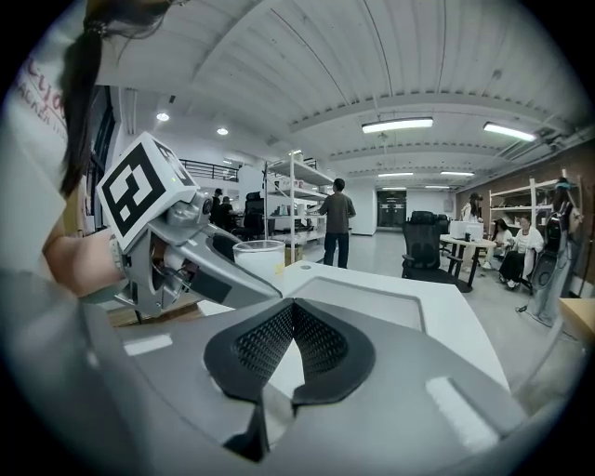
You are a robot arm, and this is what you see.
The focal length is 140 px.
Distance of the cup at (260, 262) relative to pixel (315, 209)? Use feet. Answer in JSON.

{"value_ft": 8.8}

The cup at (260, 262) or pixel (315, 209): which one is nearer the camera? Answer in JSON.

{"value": "cup at (260, 262)"}

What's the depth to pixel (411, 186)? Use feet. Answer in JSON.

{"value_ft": 15.6}

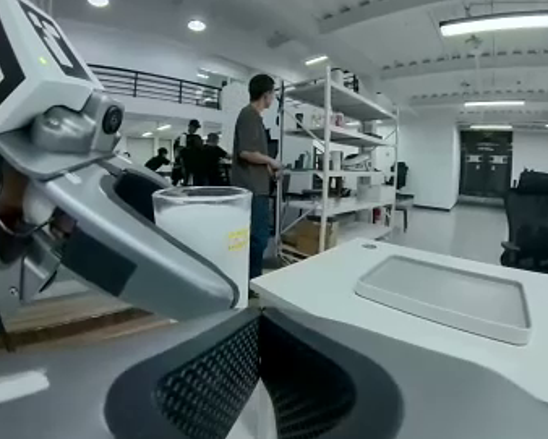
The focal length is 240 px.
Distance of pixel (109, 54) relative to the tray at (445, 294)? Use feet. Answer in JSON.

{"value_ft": 25.4}

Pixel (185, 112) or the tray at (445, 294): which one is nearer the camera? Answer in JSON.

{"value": "tray at (445, 294)"}

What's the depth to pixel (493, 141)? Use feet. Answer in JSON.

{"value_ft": 15.6}

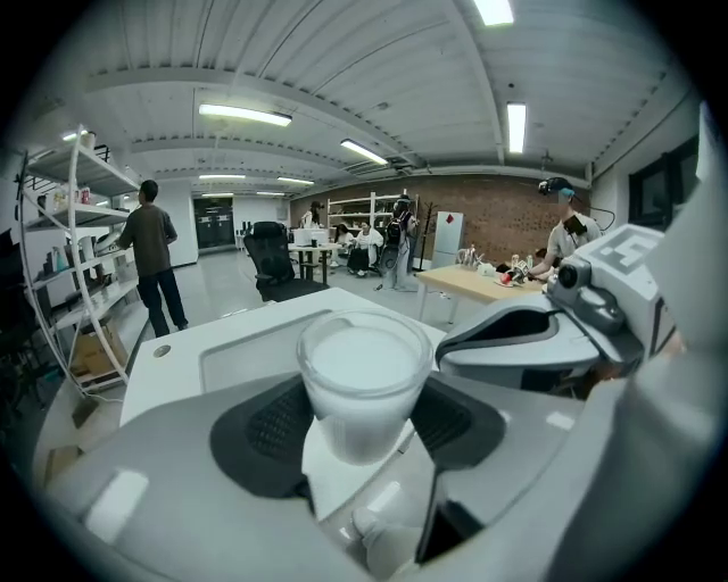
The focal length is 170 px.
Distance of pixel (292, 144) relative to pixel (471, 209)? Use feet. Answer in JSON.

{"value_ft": 12.6}

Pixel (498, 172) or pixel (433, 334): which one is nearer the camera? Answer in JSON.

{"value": "pixel (433, 334)"}

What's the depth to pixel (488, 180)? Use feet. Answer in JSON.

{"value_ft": 8.5}

